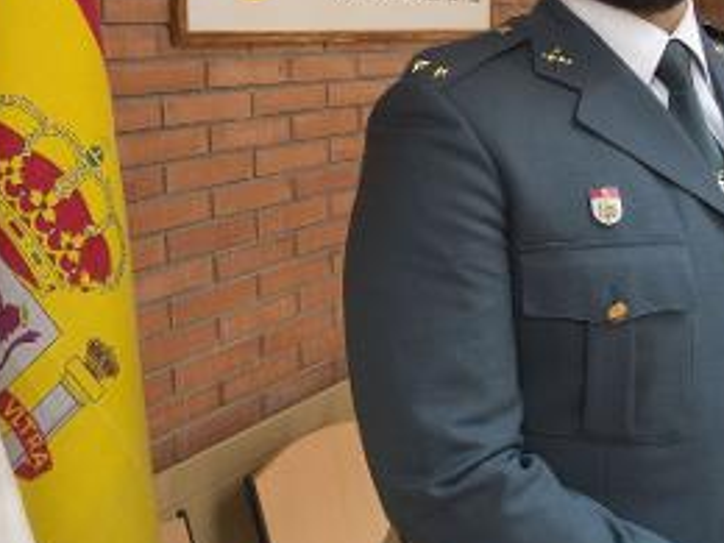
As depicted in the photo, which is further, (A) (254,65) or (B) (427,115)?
(A) (254,65)

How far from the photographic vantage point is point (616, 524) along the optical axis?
109cm

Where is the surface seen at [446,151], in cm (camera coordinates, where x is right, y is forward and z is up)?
(8, 109, 12)

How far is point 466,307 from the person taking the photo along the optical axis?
1065mm

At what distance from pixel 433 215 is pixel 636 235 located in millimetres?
206

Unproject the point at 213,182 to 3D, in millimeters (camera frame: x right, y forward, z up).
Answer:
(-310, 2294, 185)

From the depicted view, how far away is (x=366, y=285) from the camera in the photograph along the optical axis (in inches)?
43.6

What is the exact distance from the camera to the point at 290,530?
2403 mm

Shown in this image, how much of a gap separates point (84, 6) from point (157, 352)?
95cm

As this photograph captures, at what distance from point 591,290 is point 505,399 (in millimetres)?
137

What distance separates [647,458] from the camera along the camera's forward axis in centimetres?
114

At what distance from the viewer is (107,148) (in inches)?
55.4

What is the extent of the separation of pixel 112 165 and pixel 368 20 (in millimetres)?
1496

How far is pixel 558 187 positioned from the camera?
111 centimetres

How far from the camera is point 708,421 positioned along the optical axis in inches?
45.4

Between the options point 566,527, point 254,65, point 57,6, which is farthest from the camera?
point 254,65

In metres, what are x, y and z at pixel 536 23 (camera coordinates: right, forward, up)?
(0.19, 1.23, 0.28)

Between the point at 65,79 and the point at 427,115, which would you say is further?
the point at 65,79

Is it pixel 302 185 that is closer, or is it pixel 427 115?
pixel 427 115

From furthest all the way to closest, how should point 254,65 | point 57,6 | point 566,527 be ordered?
point 254,65, point 57,6, point 566,527

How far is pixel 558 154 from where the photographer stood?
1.12 metres

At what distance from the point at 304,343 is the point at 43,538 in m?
1.30

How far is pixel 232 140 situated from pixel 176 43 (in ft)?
0.93
